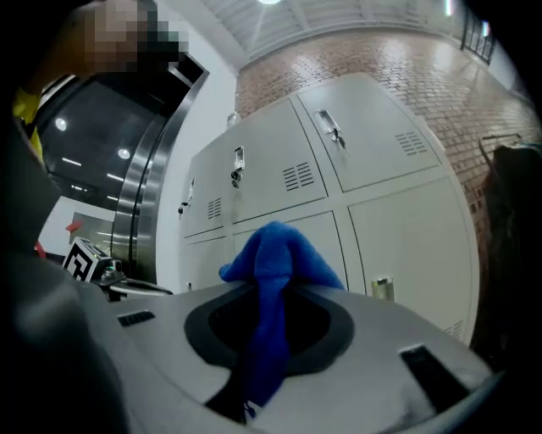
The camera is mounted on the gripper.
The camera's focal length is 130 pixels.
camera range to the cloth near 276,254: 3.5 in
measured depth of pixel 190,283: 16.0 in
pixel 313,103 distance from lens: 12.7 in
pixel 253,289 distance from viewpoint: 3.3 in
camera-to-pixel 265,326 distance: 3.2 in
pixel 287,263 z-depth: 3.5 in
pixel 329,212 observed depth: 9.7 in
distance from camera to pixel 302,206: 10.9 in
